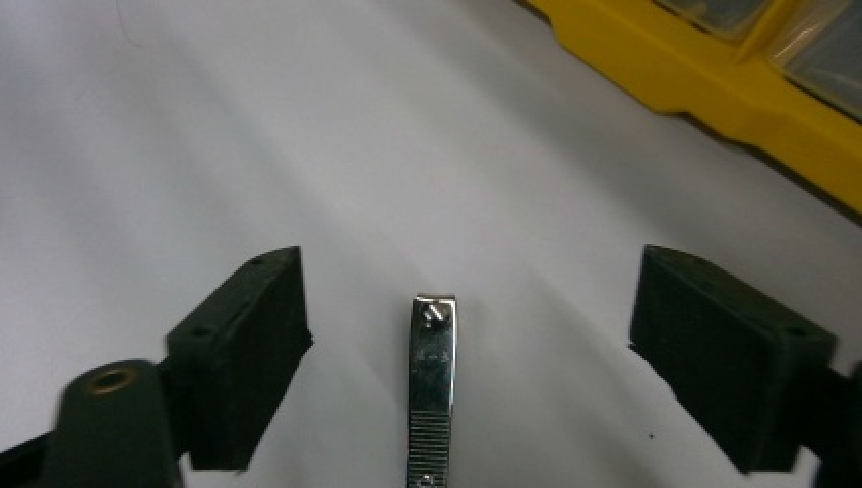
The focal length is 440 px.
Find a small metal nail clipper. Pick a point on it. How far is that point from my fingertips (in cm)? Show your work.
Where the fingertips would meet: at (465, 269), depth ≈ 11.2 cm
Small metal nail clipper: at (432, 385), depth ≈ 10.7 cm
Ahead = object depth - fingertip depth = 10.7 - 11.2 = -0.5 cm
Right of the fingertips ≈ -0.8 cm
Down from the fingertips ≈ 2.8 cm
Distance = √(ahead² + right² + down²) = √((-0.5)² + (-0.8)² + 2.8²) = 3.0 cm
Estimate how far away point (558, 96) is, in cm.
16.4
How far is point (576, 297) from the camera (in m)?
0.126
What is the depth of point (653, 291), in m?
0.087
